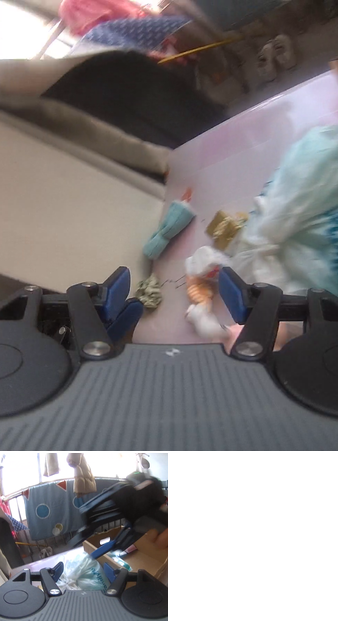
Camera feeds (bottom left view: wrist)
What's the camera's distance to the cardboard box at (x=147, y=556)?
Approximately 46.4 cm.
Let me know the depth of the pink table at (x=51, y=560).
Approximately 58.5 cm.
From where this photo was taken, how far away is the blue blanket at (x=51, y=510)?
Approximately 135.5 cm.
